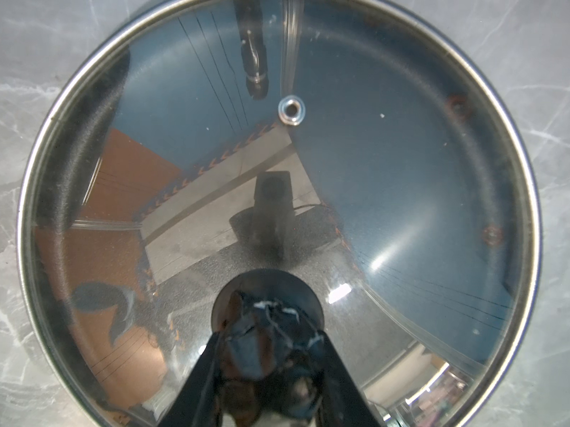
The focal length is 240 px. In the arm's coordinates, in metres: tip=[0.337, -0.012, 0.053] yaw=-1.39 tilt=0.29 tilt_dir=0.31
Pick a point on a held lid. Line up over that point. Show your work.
Held lid: pixel (379, 184)
Where the gripper would land: (273, 294)
Gap right in the image ≈ 0.053 m
Gap up in the image ≈ 0.057 m
Image right, in the arm's axes = (cos(yaw), sin(yaw)) = (cos(-1.39), sin(-1.39)) = (0.180, -0.984)
Image up, in the arm's axes = (-sin(yaw), cos(yaw)) = (0.984, 0.180)
Move = gap right × image right + gap up × image up = 0.053 × (0.180, -0.984) + 0.057 × (0.984, 0.180) = (0.066, -0.042) m
New position = tip + move = (0.337, -0.012) + (0.066, -0.042) = (0.403, -0.054) m
Length of the move = √(0.066² + (-0.042)²) = 0.078 m
Already lined up (within 0.02 m)? 0.078 ≥ 0.02, so no
